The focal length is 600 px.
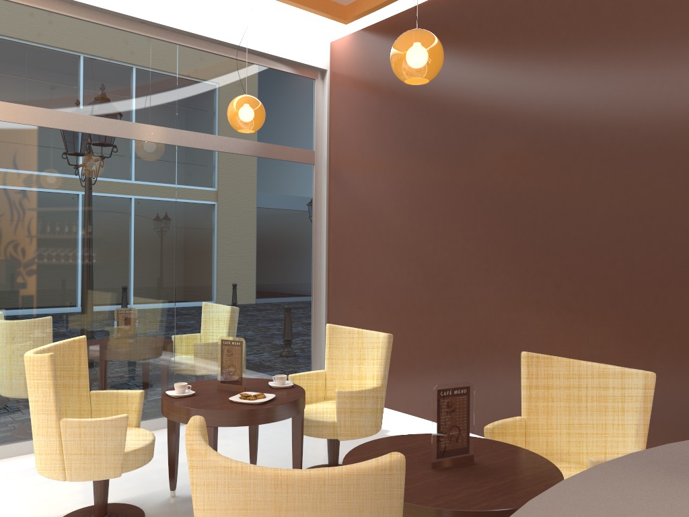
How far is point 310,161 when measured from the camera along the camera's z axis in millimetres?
6262

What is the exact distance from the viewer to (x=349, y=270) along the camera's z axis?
239 inches

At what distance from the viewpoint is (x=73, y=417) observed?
358 centimetres

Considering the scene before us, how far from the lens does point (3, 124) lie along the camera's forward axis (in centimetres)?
442

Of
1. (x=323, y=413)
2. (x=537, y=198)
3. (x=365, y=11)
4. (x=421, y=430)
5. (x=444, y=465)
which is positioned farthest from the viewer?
(x=365, y=11)

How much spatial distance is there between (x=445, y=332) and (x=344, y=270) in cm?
144

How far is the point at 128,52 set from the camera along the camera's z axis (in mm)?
5017

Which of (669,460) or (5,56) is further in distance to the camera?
(5,56)

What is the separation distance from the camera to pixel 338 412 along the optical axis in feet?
12.4

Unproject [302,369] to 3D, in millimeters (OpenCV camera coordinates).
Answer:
(-439, 1163, 6229)

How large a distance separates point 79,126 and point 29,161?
0.48 meters

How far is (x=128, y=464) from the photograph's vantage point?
3214 mm

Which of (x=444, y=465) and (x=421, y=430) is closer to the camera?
(x=444, y=465)

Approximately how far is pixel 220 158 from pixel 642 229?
11.9ft

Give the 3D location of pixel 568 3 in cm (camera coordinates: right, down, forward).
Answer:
(156, -177, 415)

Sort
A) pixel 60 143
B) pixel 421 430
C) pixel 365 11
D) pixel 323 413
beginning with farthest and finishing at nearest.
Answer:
1. pixel 365 11
2. pixel 421 430
3. pixel 60 143
4. pixel 323 413

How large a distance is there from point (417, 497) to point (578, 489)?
1102 millimetres

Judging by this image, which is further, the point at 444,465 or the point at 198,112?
the point at 198,112

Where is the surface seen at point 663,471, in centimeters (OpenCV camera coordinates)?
(63, 42, 118)

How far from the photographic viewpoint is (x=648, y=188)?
3.64 meters

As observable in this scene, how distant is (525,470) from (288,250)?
4.06 meters

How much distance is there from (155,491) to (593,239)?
3.30 meters

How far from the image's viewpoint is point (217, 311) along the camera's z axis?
558 centimetres
